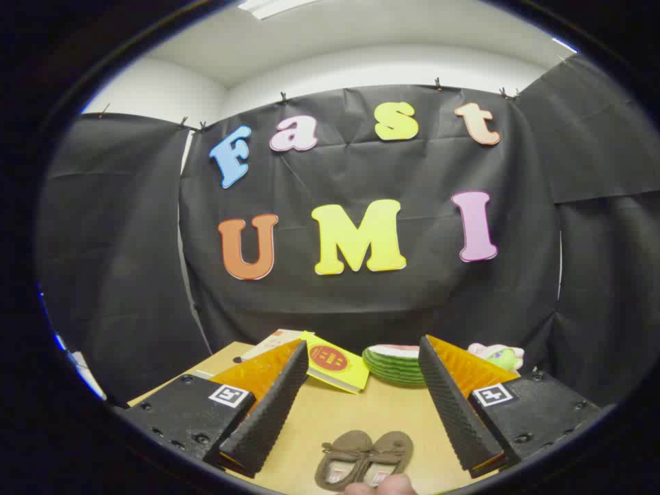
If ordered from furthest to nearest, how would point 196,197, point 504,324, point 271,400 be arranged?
1. point 196,197
2. point 504,324
3. point 271,400

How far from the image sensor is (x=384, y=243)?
78.0 cm

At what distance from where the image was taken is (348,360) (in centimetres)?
60.8

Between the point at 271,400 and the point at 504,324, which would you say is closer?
the point at 271,400

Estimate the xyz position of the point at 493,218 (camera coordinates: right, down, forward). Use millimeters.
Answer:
(605, -131, 659)

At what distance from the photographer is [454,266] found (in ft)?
2.288

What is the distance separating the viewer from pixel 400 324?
0.752m

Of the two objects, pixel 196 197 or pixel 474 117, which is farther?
pixel 196 197

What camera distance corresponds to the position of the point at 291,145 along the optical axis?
0.885 m

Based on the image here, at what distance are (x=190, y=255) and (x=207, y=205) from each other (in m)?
0.298

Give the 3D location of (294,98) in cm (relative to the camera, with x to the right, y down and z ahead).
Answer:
(-22.2, -87.5, 87.8)

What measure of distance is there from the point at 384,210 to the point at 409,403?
29.15 inches

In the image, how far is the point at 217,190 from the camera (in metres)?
0.993

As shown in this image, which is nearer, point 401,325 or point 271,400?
point 271,400

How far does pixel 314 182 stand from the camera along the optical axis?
0.861 metres

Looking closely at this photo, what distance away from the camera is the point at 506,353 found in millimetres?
372

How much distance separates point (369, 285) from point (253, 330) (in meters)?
0.583

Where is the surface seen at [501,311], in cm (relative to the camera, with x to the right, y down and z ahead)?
(66.8, 29.4, 64.7)

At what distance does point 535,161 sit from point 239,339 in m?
1.695

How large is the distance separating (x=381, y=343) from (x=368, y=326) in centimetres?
9.9

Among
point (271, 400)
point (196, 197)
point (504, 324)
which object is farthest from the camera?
point (196, 197)

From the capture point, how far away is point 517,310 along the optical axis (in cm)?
62.4

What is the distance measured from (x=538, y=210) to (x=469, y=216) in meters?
0.360
